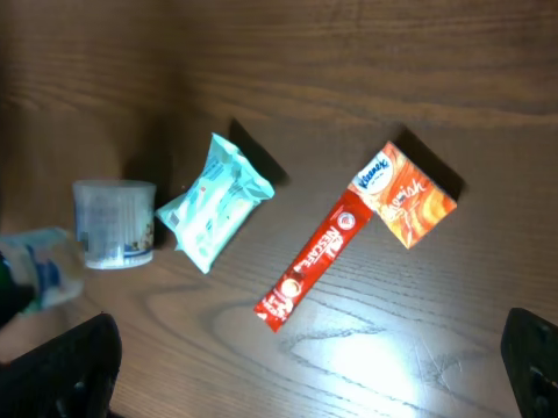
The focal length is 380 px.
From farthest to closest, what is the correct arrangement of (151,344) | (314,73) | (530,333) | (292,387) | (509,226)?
(151,344) → (292,387) → (314,73) → (509,226) → (530,333)

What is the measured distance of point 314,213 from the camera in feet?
1.166

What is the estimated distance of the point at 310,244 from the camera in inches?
13.69

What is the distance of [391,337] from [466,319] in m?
0.067

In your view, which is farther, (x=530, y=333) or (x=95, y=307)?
(x=95, y=307)

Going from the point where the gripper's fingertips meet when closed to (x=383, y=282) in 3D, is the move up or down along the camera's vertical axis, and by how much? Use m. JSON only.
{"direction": "down", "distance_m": 0.032}

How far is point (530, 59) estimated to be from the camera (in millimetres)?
269

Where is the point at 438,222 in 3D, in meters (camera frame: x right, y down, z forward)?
(0.134, 0.011, 0.307)

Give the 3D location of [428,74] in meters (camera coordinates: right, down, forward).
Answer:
(0.124, -0.111, 0.302)

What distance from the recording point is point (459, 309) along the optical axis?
0.305 metres

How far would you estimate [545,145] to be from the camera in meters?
0.269

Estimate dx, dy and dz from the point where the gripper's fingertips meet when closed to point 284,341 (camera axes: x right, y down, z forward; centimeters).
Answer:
(0.0, 10.0, 28.6)

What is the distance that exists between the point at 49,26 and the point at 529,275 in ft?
1.977

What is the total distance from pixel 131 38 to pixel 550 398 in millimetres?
484

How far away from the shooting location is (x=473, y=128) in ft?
0.952

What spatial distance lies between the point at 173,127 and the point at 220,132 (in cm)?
6.1

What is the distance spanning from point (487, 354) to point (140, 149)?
0.407 m

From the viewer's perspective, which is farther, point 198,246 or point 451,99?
point 198,246

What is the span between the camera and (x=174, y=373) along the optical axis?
0.447m

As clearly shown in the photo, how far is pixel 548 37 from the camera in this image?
0.864ft

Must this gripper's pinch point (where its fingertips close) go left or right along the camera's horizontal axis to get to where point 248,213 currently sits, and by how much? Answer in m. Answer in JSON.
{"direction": "left", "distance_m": 0.035}

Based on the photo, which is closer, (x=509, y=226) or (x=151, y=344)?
(x=509, y=226)

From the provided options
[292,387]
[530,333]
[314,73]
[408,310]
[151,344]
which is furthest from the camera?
[151,344]

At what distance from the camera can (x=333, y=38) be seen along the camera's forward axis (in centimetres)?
33.5

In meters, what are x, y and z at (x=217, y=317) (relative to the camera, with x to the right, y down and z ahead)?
(-0.065, 0.118, 0.414)

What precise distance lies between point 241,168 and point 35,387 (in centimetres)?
29.6

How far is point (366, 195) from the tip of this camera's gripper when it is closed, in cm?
21.9
